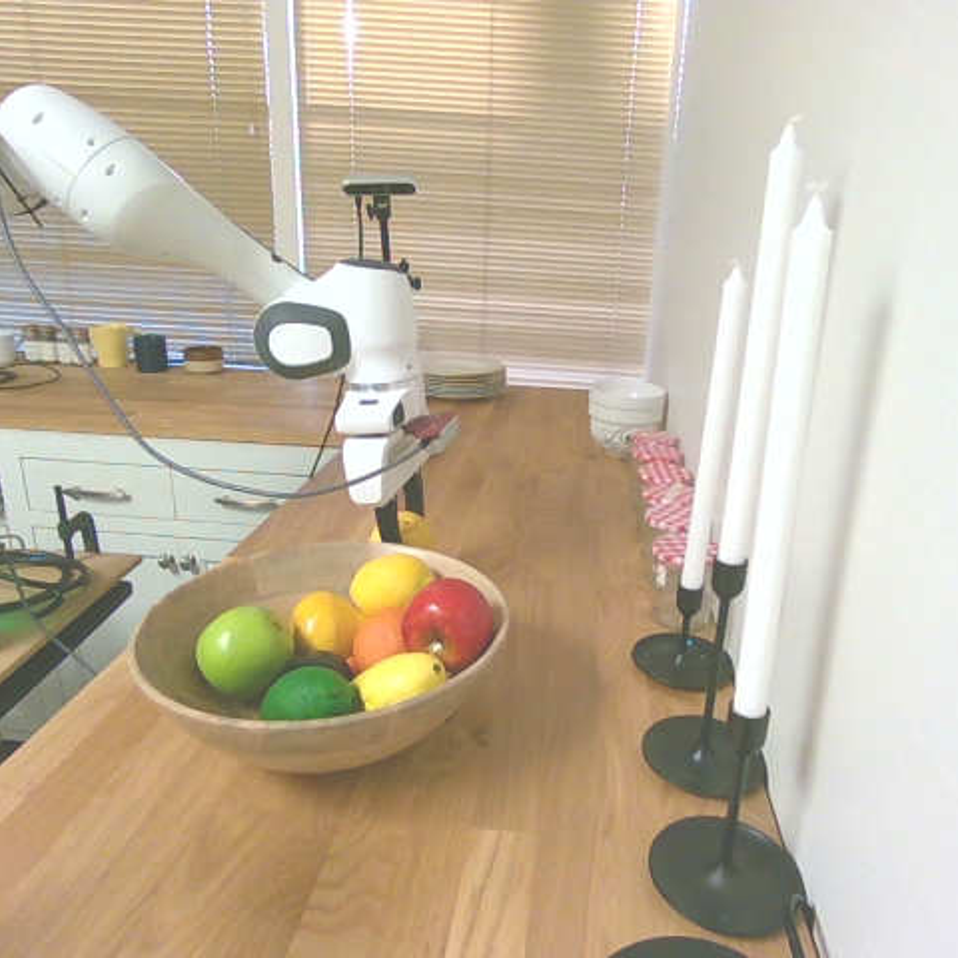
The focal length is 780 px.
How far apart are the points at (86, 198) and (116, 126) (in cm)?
8.5
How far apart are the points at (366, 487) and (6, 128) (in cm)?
49.9
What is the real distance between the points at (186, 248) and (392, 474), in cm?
34.5
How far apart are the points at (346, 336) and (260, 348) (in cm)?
9.6
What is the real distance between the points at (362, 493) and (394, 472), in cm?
5.3
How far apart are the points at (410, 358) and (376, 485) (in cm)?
15.0
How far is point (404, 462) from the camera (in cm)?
91.1
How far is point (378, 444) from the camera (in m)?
0.831
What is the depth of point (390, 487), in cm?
86.9
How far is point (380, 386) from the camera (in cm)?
85.9
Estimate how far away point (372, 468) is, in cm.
83.2
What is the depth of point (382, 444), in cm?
83.2
